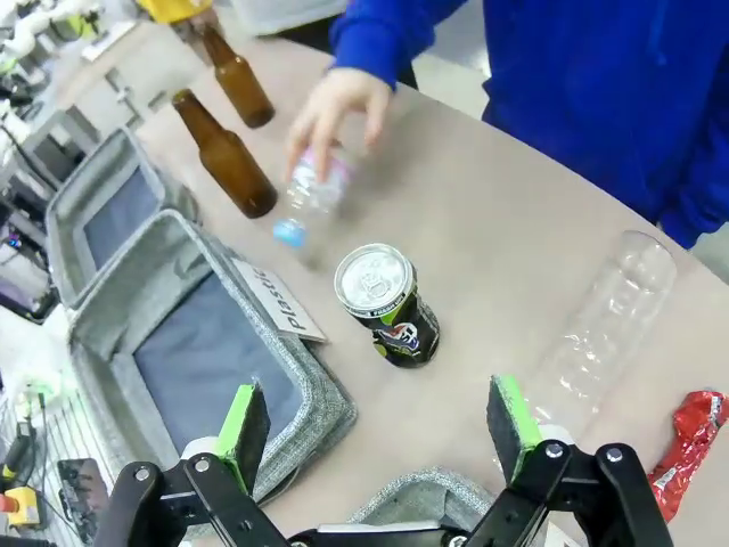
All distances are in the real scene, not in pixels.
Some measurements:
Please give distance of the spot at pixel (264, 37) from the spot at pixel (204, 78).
15.8 cm
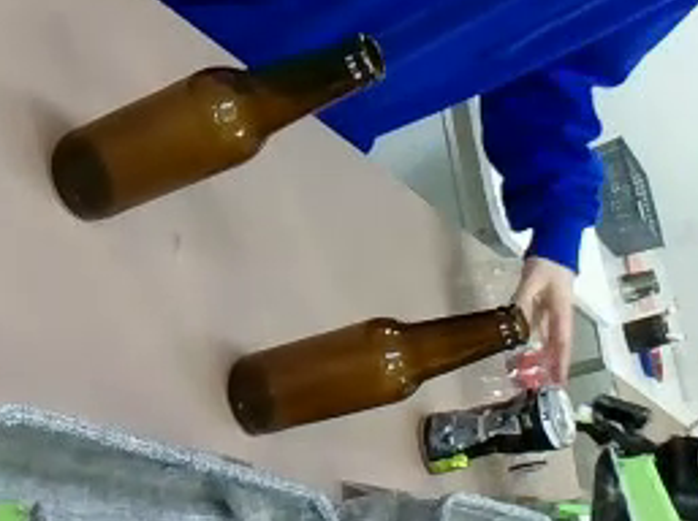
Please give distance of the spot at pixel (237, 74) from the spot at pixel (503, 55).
41.7 cm
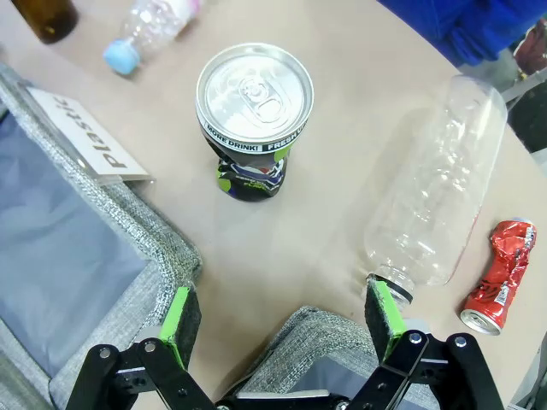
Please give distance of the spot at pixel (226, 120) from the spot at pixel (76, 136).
12.7 cm
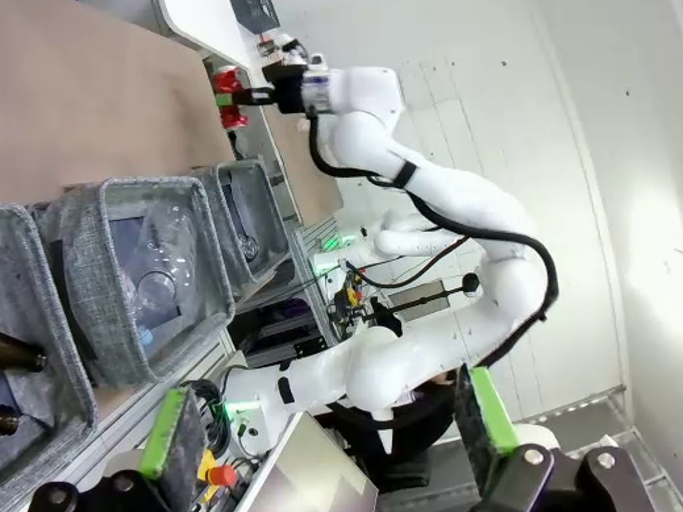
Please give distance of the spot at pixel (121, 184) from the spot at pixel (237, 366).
69.1 cm
